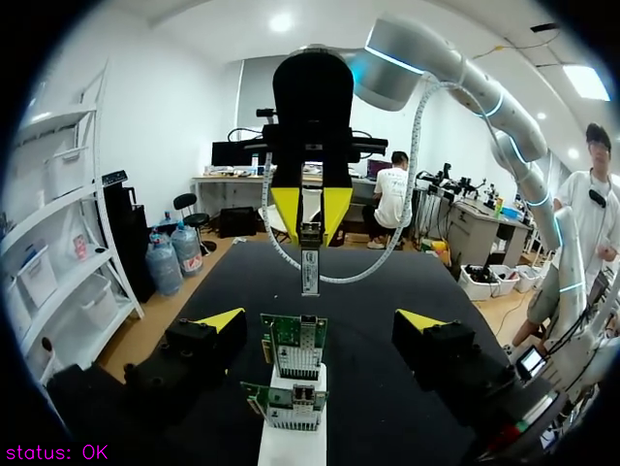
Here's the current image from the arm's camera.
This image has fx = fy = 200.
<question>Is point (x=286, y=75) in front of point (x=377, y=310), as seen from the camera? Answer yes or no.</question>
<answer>yes</answer>
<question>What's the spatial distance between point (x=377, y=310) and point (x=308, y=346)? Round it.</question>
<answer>I'd say 10 inches.</answer>
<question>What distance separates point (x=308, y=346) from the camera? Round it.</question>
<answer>Roughly 8 inches from the viewpoint.</answer>
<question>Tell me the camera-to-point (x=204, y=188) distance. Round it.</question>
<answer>About 99 inches from the camera.</answer>
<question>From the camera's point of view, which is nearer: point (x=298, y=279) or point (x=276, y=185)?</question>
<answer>Point (x=276, y=185) is nearer the lens.</answer>
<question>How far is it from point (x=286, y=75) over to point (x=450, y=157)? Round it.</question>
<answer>Roughly 128 inches.</answer>
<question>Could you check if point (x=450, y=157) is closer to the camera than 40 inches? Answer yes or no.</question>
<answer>no</answer>
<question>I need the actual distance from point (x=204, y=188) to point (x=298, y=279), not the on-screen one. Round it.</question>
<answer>Estimated: 106 inches.</answer>
